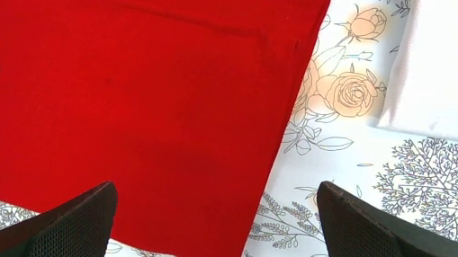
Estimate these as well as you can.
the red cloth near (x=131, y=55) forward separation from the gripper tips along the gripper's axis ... 10.3cm.
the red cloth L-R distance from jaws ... Left 5.4cm.
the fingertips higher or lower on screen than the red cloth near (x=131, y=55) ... Lower.
